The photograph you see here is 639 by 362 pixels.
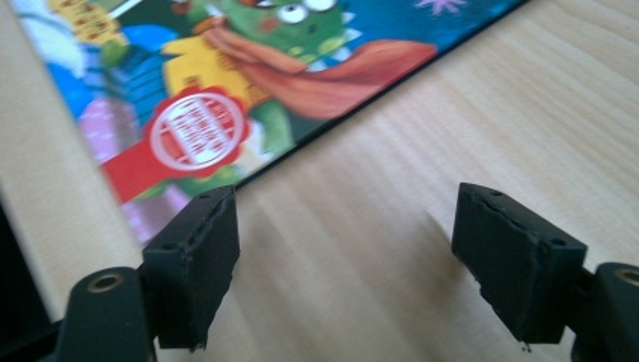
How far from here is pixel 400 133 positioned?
0.12 meters

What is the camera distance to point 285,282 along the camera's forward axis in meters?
0.10

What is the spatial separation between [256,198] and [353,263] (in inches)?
1.53

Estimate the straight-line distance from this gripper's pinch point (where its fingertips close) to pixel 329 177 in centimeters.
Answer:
1.0

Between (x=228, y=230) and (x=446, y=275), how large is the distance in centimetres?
6.8

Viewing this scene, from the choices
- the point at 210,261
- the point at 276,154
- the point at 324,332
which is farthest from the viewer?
the point at 276,154

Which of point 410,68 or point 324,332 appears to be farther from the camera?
point 410,68

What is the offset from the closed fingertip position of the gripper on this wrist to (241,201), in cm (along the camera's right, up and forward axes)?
(-3.5, -0.1, 0.0)

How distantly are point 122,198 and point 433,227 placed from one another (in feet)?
0.35

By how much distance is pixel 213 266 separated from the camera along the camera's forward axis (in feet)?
0.24

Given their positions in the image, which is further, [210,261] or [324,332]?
[324,332]

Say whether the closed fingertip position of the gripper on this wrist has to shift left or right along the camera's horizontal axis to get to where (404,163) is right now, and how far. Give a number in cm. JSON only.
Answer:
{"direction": "right", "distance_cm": 2.2}

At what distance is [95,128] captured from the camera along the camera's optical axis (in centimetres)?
12.4

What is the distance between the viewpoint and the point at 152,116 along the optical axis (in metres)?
0.13

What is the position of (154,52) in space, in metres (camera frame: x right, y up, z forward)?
(-0.070, 0.055, 0.138)

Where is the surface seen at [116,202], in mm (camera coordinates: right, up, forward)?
(-71, -8, 114)

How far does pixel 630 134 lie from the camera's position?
120mm

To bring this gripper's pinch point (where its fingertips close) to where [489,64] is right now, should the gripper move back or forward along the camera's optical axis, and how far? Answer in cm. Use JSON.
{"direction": "forward", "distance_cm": 2.1}

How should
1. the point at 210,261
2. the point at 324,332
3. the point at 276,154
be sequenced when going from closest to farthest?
the point at 210,261 < the point at 324,332 < the point at 276,154

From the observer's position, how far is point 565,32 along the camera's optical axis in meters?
0.14

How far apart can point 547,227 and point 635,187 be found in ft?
0.26

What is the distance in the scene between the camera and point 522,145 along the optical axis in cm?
11.9

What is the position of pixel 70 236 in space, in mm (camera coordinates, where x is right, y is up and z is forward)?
(-84, -19, 110)

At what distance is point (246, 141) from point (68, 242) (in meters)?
0.07

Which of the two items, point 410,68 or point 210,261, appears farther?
point 410,68

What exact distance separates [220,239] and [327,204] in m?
0.04

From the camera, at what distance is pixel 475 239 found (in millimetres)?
79
